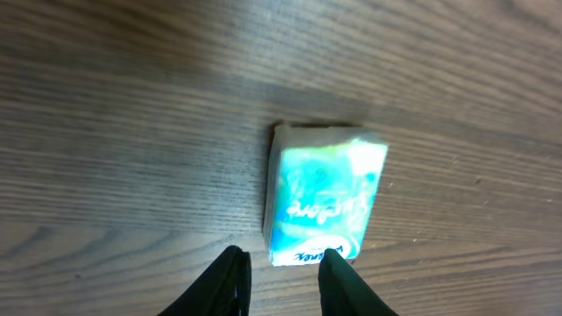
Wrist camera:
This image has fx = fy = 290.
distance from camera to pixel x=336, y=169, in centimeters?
approximately 13.2 centimeters
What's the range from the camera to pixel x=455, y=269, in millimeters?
approximately 236 millimeters
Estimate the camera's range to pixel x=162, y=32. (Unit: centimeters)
approximately 11.7 centimeters
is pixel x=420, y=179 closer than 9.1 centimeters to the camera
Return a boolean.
false
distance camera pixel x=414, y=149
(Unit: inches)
approximately 6.7 inches
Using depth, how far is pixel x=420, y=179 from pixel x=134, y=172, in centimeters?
approximately 16.5 centimeters
